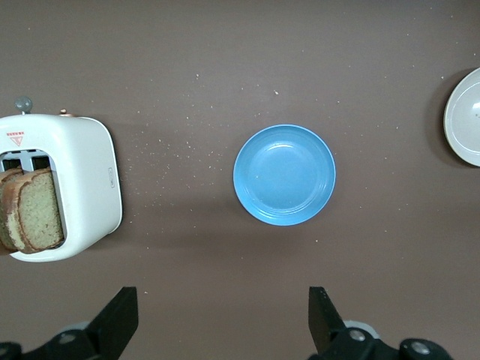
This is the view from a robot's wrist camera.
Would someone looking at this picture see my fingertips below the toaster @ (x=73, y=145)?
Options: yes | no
yes
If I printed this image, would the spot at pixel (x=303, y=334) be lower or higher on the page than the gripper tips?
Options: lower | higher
lower
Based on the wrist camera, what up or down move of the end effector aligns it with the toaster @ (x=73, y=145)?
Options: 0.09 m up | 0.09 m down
0.09 m up
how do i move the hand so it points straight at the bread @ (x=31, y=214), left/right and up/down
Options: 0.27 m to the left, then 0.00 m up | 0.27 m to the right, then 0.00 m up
0.27 m to the left, then 0.00 m up
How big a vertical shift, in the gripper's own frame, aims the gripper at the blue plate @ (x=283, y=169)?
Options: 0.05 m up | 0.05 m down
0.05 m up
